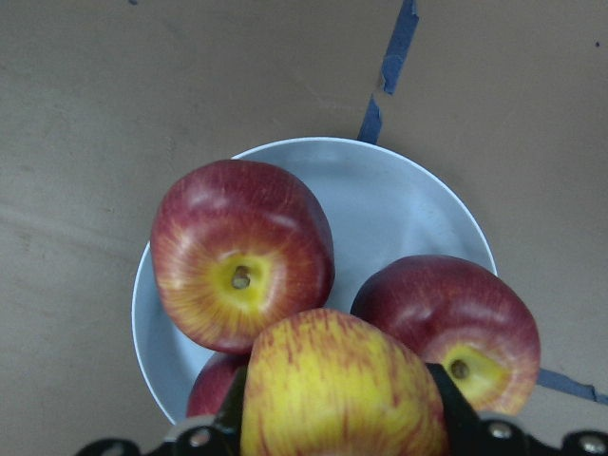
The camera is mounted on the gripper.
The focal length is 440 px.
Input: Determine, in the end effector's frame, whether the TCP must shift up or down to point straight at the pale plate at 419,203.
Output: Move up.
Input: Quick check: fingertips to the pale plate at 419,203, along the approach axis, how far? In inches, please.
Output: Estimated 2.4 in.
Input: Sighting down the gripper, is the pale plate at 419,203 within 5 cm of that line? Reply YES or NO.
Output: NO.
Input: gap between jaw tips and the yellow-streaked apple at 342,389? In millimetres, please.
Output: Distance is 58 mm.
